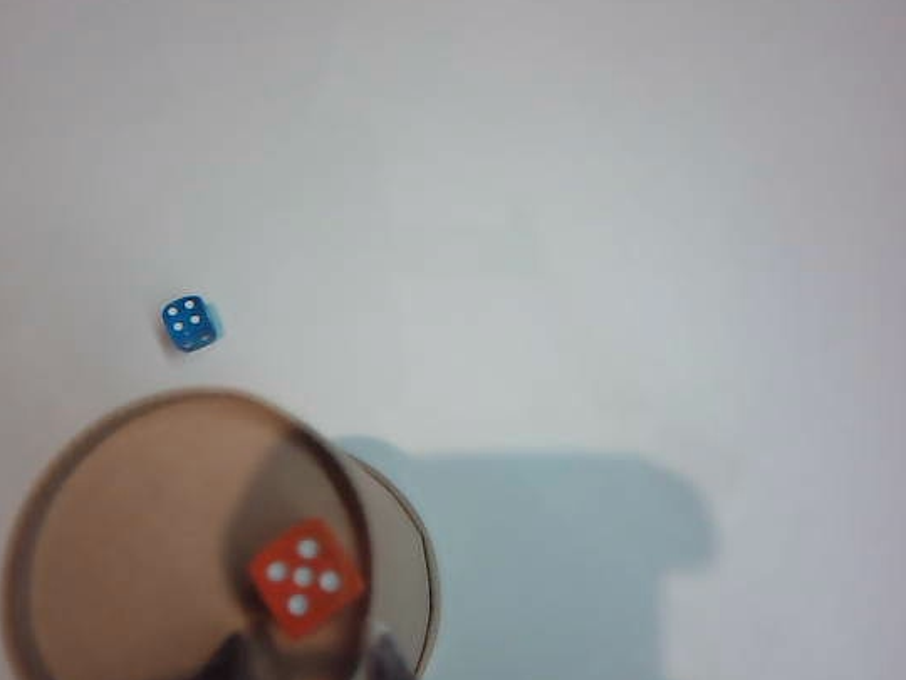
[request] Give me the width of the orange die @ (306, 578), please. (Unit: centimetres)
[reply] 1.2
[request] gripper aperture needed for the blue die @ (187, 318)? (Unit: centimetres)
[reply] 1.2
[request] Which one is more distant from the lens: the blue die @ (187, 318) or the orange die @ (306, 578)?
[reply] blue die
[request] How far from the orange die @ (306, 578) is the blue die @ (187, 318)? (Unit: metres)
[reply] 0.121
